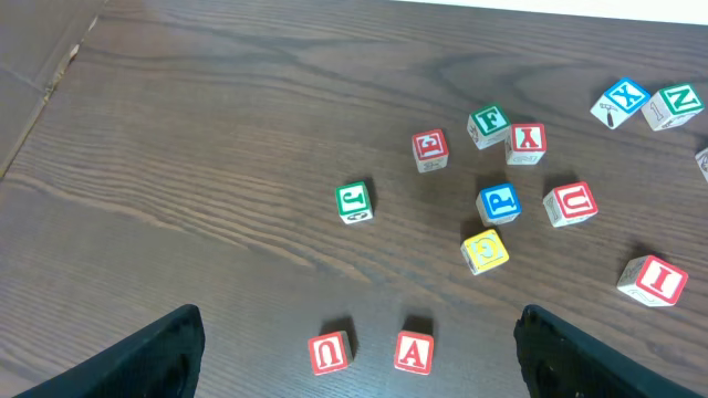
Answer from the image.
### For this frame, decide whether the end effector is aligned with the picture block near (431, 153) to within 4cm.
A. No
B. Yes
A

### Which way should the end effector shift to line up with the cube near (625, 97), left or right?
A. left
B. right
B

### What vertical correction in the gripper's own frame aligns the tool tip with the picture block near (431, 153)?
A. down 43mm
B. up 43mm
A

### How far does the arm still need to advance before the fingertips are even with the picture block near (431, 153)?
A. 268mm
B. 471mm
A

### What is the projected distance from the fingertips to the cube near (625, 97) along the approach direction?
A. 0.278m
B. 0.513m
A

